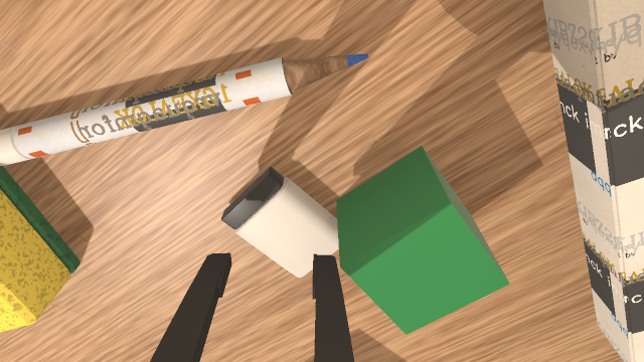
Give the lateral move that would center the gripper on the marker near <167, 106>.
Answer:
left: 3.0 cm
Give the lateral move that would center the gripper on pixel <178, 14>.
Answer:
left: 2.6 cm
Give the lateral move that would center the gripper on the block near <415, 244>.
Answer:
right: 4.2 cm
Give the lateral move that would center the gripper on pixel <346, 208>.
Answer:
right: 2.4 cm
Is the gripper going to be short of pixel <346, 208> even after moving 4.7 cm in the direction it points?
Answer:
no
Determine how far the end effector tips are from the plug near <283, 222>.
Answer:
1.7 cm
